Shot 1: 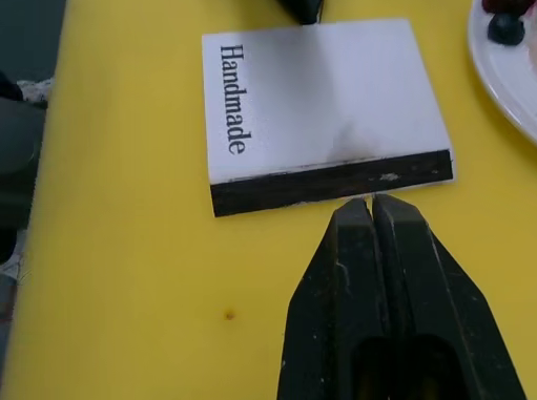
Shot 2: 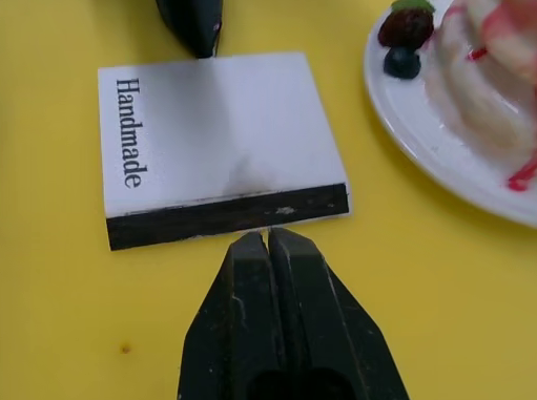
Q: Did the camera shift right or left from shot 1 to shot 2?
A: right
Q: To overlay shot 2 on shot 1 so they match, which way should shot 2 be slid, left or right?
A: right
